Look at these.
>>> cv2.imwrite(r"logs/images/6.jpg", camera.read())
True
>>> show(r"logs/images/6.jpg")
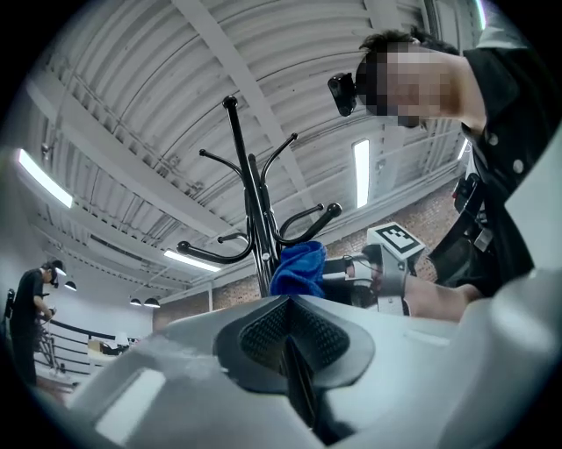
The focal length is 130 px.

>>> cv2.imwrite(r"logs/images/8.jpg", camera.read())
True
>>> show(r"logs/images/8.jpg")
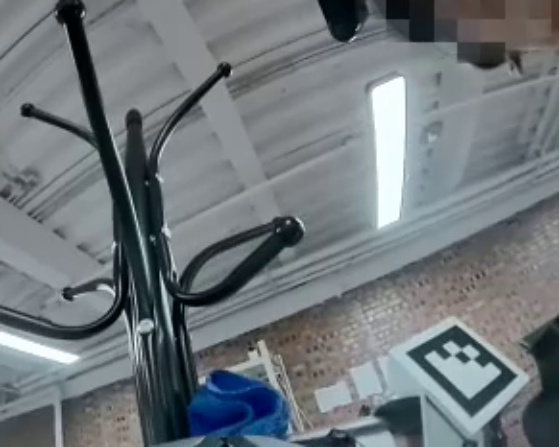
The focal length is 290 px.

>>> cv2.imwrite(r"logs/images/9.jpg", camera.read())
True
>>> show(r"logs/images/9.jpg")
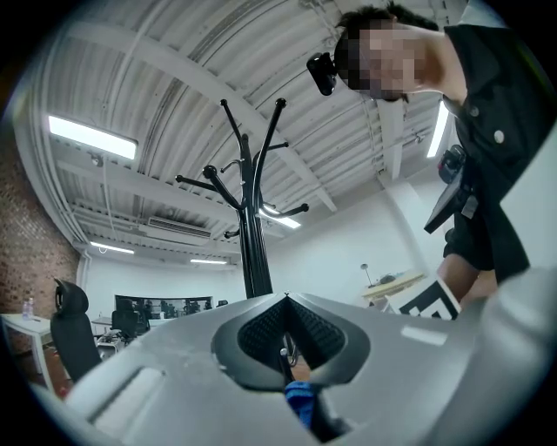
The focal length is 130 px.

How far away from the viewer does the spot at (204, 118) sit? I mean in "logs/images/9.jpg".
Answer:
approximately 4 ft
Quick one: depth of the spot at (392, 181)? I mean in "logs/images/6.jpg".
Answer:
approximately 7 ft
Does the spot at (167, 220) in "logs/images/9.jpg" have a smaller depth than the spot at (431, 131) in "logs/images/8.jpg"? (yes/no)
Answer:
no
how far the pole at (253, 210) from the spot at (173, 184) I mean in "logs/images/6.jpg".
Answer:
approximately 7 ft
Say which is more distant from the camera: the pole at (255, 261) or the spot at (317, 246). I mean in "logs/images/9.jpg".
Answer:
the spot at (317, 246)
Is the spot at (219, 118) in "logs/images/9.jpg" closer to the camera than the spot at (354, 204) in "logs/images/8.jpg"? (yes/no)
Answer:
yes
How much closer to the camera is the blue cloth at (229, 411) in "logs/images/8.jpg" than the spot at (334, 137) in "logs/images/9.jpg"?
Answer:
5 ft
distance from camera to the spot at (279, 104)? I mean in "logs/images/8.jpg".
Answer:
approximately 6 ft
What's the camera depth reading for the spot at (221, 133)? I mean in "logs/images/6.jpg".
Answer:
approximately 4 ft
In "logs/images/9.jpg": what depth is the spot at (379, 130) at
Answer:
approximately 5 ft
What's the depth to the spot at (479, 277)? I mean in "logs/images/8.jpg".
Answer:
approximately 9 ft
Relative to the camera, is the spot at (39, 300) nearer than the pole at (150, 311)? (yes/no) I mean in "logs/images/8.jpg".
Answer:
no
